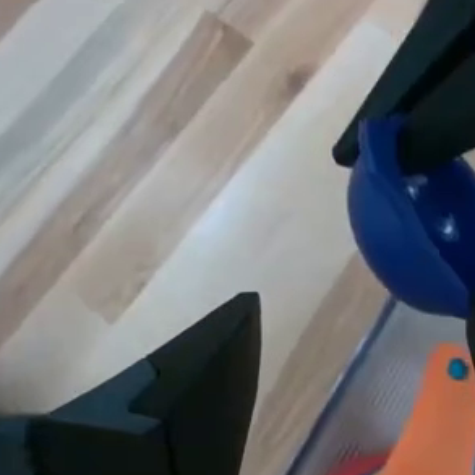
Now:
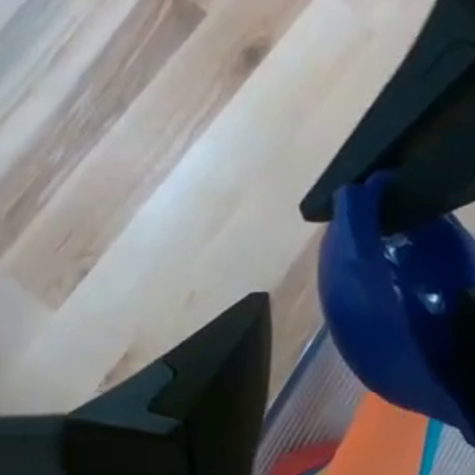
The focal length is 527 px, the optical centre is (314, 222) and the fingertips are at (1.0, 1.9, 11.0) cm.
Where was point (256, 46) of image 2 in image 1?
[300, 72]
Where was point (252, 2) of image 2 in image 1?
[295, 32]
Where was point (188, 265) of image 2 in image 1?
[238, 280]
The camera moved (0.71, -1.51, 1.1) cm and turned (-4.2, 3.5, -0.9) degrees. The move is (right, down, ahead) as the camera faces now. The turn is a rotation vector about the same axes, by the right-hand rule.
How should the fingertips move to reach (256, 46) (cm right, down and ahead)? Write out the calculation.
In image 1: (300, 72)
Lens distortion: small
Without the rotation = (300, 72) rotated by (4.2, -3.5, 0.9) degrees = (270, 28)
Shift in y = 28 - 46 = -18 px
Pixels from centre = 28 - 222 = -194 px
Depth = (focal length × move down - pixels from centre × move ahead) / shift = (527 × (-1.51) - (-194) × 1.1) / (-18) = (-795.77 - (-213.4)) / (-18) = -582.37 / (-18) = 32.4 cm
Right of the camera = (x - centre x) × depth / focal length = (256 - 314) × 32.4 / 527 = -3.6 cm
Down from the camera = (y - centre y) × depth / focal length = (46 - 222) × 32.4 / 527 = -10.8 cm
From the fingertips = (right, down, depth) - fingertips = (-3.6, -10.8, 32.4) - (1.0, 1.9, 11.0) = (-4.6, -12.7, 21.4) cm
Between the fingers? no
